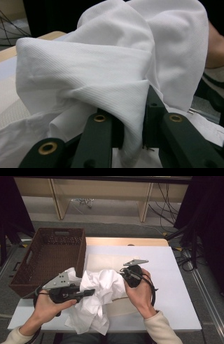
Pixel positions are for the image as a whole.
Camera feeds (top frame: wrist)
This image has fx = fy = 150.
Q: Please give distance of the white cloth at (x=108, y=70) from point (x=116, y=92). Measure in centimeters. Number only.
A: 1.7
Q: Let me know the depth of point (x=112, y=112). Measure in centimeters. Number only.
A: 7.2
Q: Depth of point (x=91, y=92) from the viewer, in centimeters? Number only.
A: 7.4
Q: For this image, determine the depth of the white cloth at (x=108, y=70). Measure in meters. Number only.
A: 0.086
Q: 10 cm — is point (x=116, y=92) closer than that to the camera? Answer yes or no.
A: yes
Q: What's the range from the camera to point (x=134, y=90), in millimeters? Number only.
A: 80
